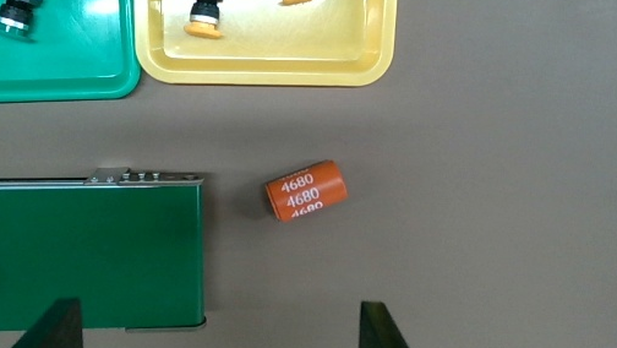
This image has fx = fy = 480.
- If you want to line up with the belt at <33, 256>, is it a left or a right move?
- Left
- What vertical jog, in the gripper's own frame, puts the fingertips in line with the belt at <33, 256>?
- 8.9cm down
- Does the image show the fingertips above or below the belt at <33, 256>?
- Below
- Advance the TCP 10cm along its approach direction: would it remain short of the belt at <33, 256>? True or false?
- True
